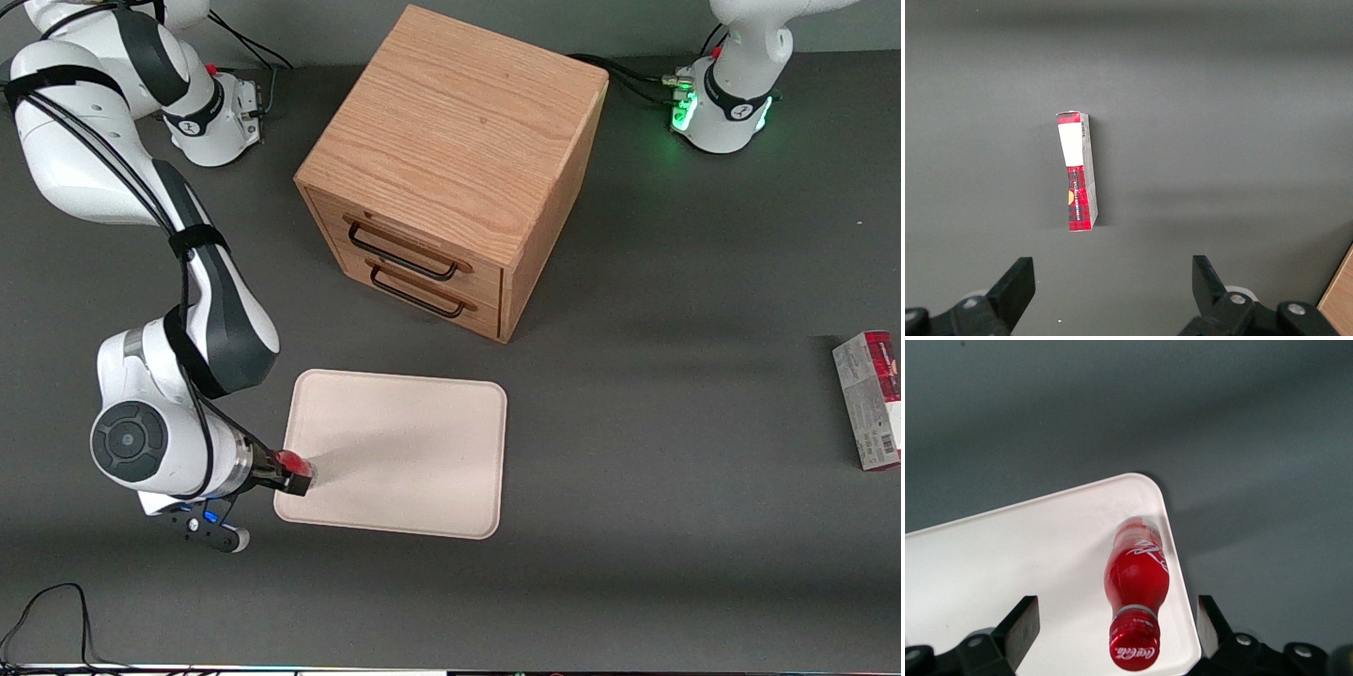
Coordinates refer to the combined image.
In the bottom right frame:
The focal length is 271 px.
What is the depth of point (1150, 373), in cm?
27.9
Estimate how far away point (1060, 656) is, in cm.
34.5
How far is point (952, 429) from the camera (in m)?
0.289
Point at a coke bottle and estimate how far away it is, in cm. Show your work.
Pixel: (1136, 582)
Endpoints: (1106, 594), (1167, 594)
Apparent size = 1167 − 1106 = 61 px
Physical size ≈ 4.5 cm
Depth = focal length × physical size ÷ apparent size = 271 × 4.5 ÷ 61 = 20.0 cm
